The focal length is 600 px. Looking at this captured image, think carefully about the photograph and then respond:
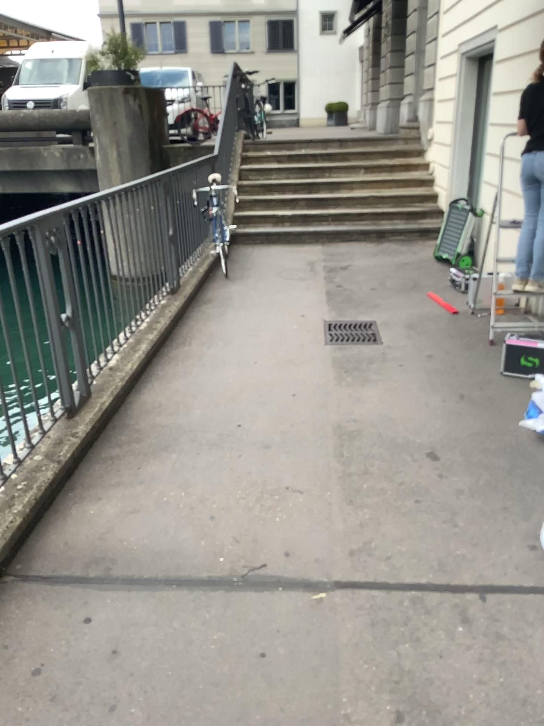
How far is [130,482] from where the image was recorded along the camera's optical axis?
2.72 m

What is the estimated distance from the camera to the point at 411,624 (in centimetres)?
191

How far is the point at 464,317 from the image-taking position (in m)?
4.85

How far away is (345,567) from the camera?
7.09 feet

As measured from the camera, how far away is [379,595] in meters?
2.03

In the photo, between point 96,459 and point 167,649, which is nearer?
point 167,649

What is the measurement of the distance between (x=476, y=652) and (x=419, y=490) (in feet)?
2.82

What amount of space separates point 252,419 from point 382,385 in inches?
35.1

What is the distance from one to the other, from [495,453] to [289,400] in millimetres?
1182

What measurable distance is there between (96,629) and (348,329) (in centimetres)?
314

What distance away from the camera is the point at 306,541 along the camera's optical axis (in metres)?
2.30

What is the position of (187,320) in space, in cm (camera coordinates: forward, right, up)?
(496, -70, 29)

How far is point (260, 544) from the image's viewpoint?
7.52ft

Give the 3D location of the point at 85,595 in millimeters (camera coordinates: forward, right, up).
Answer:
(2061, -643, -832)

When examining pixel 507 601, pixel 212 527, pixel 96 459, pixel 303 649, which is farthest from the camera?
pixel 96 459

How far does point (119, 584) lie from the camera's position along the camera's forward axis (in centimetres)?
211

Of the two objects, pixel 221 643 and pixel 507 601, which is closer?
pixel 221 643

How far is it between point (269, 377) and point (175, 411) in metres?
0.70

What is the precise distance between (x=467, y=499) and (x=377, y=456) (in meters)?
0.49

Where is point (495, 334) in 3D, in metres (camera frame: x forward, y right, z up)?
(4.26, 1.61, 0.15)

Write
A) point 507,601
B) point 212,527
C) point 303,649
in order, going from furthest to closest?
point 212,527, point 507,601, point 303,649

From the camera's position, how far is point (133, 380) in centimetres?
386
